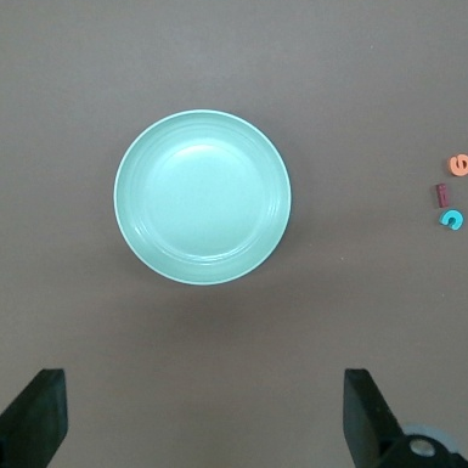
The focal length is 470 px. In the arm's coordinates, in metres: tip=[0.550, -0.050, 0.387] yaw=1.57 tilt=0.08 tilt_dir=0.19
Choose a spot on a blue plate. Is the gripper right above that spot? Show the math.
Blue plate: pixel (201, 192)
Where the gripper would land: (222, 200)
Gap right in the image ~ -0.024 m
Gap up in the image ~ 0.009 m
Image right, in the arm's axes = (cos(yaw), sin(yaw)) = (cos(1.57), sin(1.57)) = (0.001, 1.000)
Image up, in the arm's axes = (-sin(yaw), cos(yaw)) = (-1.000, 0.001)
Move = gap right * image right + gap up * image up = -0.024 * (0.001, 1.000) + 0.009 * (-1.000, 0.001) = (-0.009, -0.024) m
Target = tip + move = (0.550, -0.050) + (-0.009, -0.024) = (0.541, -0.074) m
Distance to move = sqrt((-0.009)**2 + (-0.024)**2) = 0.026 m
Lined up (within 0.02 m)? 0.026 >= 0.02, so no
